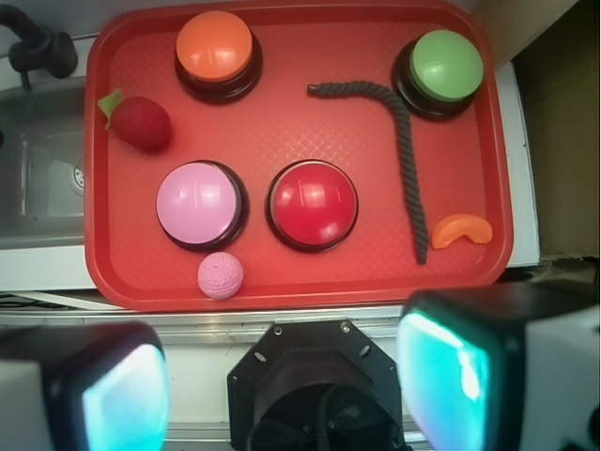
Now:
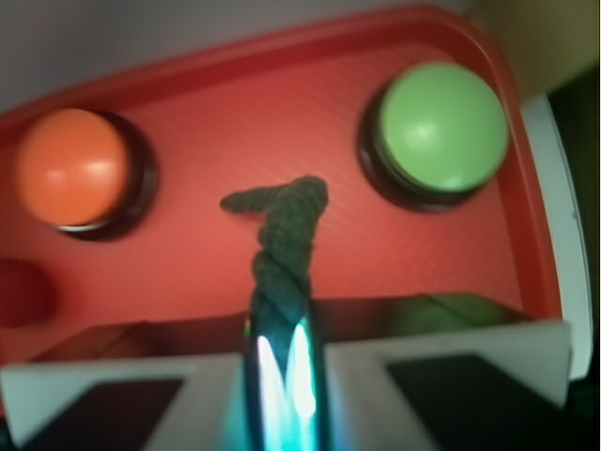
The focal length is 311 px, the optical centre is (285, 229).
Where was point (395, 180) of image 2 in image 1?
[414, 93]
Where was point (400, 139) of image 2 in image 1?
[421, 66]
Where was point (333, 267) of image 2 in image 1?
[367, 145]
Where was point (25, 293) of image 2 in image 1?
[158, 122]
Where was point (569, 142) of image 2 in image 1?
[525, 100]
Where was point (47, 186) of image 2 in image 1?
[198, 51]
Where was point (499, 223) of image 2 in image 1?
[474, 139]
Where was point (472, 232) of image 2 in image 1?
[457, 141]
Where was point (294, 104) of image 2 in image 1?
[355, 43]
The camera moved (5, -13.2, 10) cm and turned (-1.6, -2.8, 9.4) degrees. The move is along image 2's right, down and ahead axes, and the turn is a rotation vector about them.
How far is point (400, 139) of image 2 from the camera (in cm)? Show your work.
Match in image 1: (421, 66)
Lens distortion: too large to triangulate
Depth ≈ 17.4 cm
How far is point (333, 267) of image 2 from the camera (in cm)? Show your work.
Match in image 1: (367, 145)
Lens distortion: small
Without the rotation = (367, 145) rotated by (1.6, 2.8, -9.4) degrees = (368, 121)
Disparity in y = 121 − 267 = -146 px
Pixels from centre = 121 − 229 = -108 px
Depth = (focal length × move down − pixels from centre × move ahead) ÷ disparity = (311 × (-13.2) − (-108) × 10) ÷ (-146) = (-4105.2 − (-1080)) ÷ (-146) = -3025.2 ÷ (-146) = 20.7 cm
